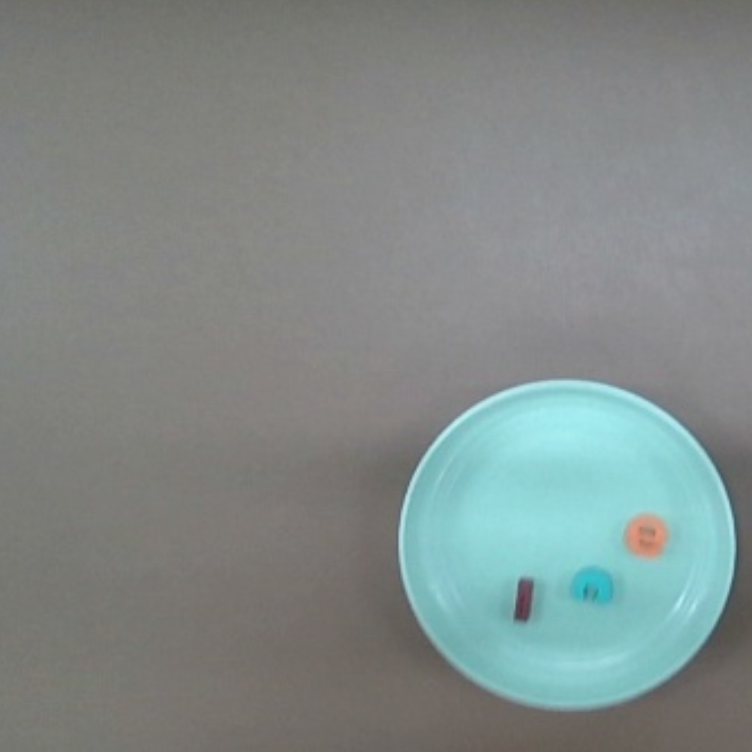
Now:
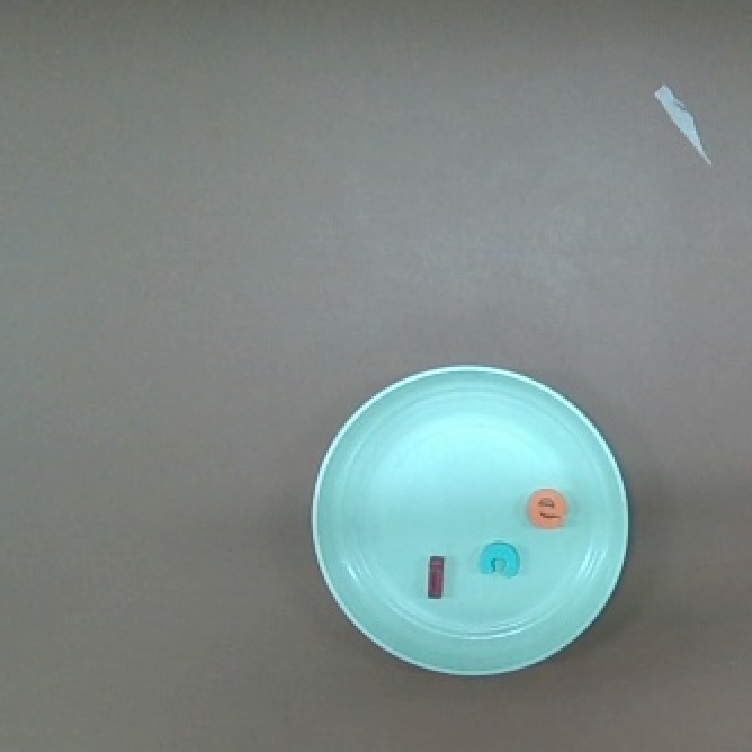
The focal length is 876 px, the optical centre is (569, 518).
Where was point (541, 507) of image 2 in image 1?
[640, 534]
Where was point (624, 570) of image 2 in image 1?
[728, 605]
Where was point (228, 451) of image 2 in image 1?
[314, 455]
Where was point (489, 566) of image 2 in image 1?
[581, 592]
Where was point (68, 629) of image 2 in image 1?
[143, 628]
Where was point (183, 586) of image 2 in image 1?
[261, 592]
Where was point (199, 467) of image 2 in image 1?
[283, 470]
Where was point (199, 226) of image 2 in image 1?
[297, 216]
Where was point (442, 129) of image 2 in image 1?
[560, 121]
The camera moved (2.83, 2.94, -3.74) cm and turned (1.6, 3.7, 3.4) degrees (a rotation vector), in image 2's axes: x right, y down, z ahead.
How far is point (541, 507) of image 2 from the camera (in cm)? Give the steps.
Same point in image 1: (640, 534)
Lens distortion: small
With the camera's turn undone = (640, 534) rotated by (-1.6, -3.7, -3.4) degrees = (585, 556)
Parallax in y = 556 - 507 = 49 px
Pixels from centre = 556 - 518 = 38 px
Depth = (focal length * move down - pixels from centre * move ahead) / parallax = (876 * 2.94 - 38 * (-3.74)) / 49 = (2575.44 - (-142.12)) / 49 = 2717.56 / 49 = 55.5 cm
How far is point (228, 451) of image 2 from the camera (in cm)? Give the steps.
Same point in image 1: (314, 455)
Lens distortion: small
With the camera's turn undone = (314, 455) rotated by (-1.6, -3.7, -3.4) degrees = (249, 496)
Parallax in y = 496 - 451 = 45 px
Pixels from centre = 496 - 518 = -22 px
Depth = (focal length * move down - pixels from centre * move ahead) / parallax = (876 * 2.94 - (-22) * (-3.74)) / 45 = (2575.44 - 82.28) / 45 = 2493.16 / 45 = 55.4 cm
